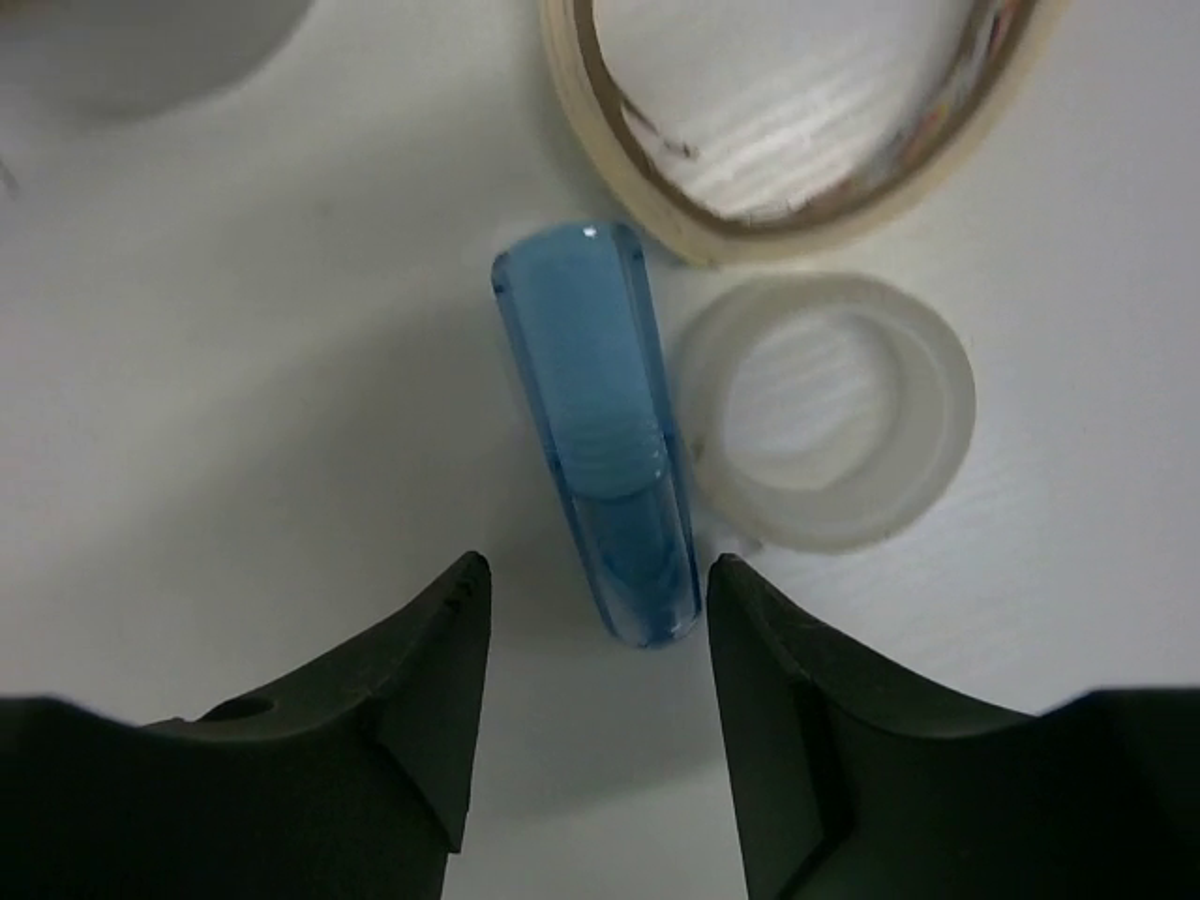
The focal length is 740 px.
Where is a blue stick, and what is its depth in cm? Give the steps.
Location: (604, 450)
Edge pixels: (554, 228), (680, 636)
Apparent span = √((680 - 554)² + (636 - 228)²) = 427 px
Actual span ≈ 8.3 cm
Distance = focal length × actual span / apparent span = 740 × 8.3 / 427 = 14.4 cm
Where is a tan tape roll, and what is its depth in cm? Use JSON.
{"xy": [805, 134], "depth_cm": 13.2}
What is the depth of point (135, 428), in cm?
14.6
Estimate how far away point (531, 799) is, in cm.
17.4
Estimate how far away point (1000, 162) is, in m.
0.13
